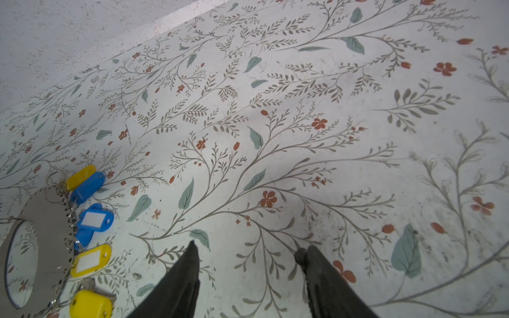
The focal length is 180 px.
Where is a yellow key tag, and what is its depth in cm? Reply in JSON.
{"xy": [91, 261], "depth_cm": 19.2}
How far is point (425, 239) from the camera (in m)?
0.126
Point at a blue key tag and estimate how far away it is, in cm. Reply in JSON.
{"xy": [94, 182], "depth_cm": 23.4}
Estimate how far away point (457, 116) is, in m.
0.153
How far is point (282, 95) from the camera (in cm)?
21.6
